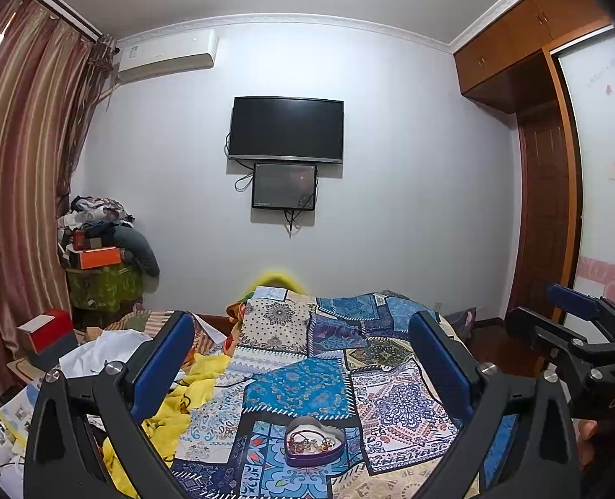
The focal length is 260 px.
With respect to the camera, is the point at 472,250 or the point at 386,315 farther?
the point at 472,250

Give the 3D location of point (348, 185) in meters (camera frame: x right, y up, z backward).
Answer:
(0.276, 0.423, -1.667)

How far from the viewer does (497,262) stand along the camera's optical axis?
1854 millimetres

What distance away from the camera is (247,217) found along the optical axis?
5.433ft

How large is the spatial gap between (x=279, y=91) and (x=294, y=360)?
5.394ft

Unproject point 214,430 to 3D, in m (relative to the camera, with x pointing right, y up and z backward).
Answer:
(-0.170, -0.342, -0.371)

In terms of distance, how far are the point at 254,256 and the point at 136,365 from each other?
65.01 inches

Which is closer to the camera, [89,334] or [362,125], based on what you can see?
[89,334]

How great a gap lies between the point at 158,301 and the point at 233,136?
131.5 cm

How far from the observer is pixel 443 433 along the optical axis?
304 millimetres

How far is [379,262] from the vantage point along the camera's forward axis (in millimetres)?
1764

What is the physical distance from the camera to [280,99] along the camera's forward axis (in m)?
1.49

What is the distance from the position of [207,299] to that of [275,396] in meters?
1.42

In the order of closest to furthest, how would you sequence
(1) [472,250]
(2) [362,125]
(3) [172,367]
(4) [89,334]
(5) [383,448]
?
1. (3) [172,367]
2. (5) [383,448]
3. (4) [89,334]
4. (2) [362,125]
5. (1) [472,250]

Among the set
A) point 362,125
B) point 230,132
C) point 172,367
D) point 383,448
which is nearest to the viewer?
point 172,367

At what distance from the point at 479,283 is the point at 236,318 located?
1985 millimetres

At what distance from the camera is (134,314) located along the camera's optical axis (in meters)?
1.05

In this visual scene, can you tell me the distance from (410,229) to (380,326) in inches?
40.94

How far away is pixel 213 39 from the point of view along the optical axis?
131.9 cm

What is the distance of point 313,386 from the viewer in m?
0.50

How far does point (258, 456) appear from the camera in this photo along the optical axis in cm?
30.7

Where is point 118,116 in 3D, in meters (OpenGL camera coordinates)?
(-1.521, 1.064, -1.454)

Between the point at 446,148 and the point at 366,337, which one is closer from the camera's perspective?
the point at 366,337
